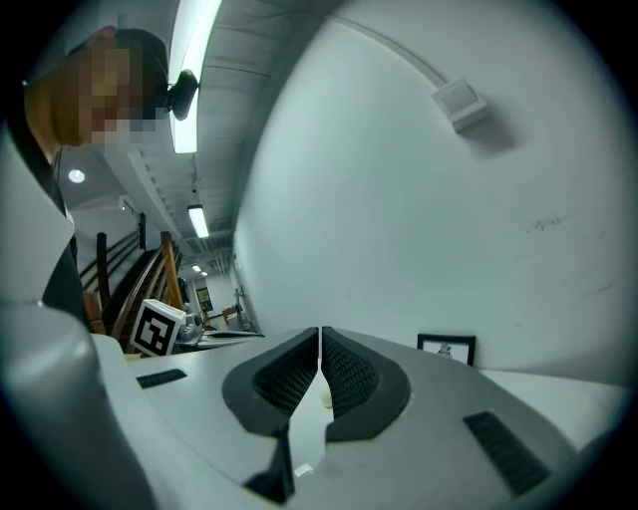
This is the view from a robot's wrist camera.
[request] Pixel (x=297, y=313) — depth, in cm?
[reply] 97.3
[request] Pixel (x=343, y=287) — depth, in cm?
[reply] 57.8
[request] Pixel (x=291, y=254) — depth, in cm?
[reply] 87.9
[request] Pixel (x=301, y=183) — depth, in cm?
[reply] 65.9
[request] Pixel (x=259, y=210) — depth, in cm?
[reply] 121.3
[request] Pixel (x=254, y=255) — depth, in cm?
[reply] 161.5
[request] Distance of pixel (x=434, y=200) from the lens, in cm?
[reply] 27.6
